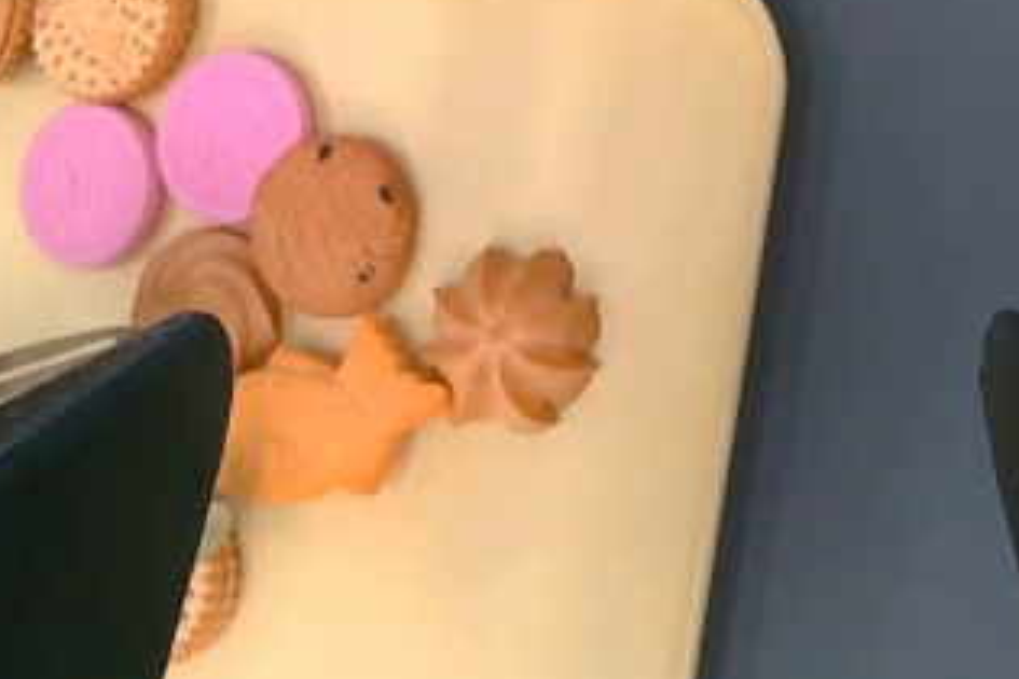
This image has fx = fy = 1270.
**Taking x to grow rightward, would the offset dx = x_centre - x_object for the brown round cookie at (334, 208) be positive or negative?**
positive

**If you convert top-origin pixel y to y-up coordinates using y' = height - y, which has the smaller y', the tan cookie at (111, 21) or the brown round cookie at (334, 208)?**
the brown round cookie

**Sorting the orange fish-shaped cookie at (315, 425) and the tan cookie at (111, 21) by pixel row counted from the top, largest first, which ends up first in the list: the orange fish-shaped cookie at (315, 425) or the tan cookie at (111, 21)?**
the orange fish-shaped cookie

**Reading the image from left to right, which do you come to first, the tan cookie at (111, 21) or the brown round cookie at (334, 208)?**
the tan cookie

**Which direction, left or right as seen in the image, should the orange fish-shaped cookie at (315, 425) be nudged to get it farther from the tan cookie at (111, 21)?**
right

